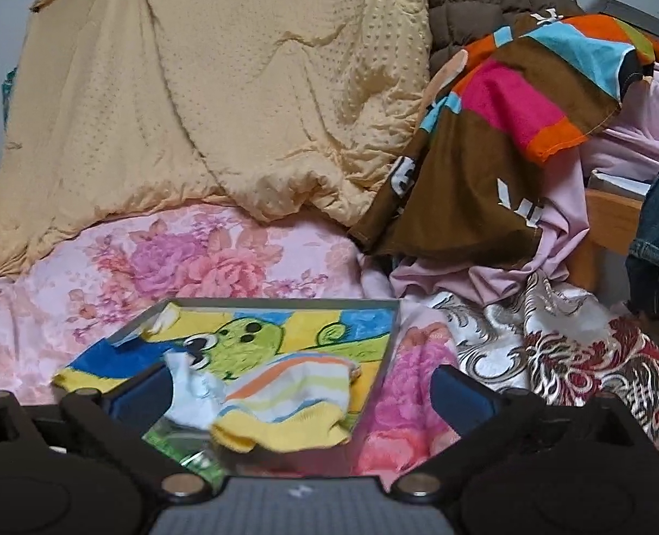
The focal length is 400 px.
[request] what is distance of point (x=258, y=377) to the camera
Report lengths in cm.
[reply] Around 32.5 cm
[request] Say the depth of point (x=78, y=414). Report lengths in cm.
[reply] Around 7.0 cm
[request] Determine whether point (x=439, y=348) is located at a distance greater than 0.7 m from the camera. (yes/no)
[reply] No
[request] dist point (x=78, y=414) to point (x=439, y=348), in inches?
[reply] Around 13.2 in
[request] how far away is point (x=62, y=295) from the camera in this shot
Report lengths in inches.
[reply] Around 22.6 in
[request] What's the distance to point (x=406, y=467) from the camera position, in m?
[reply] Around 0.281 m
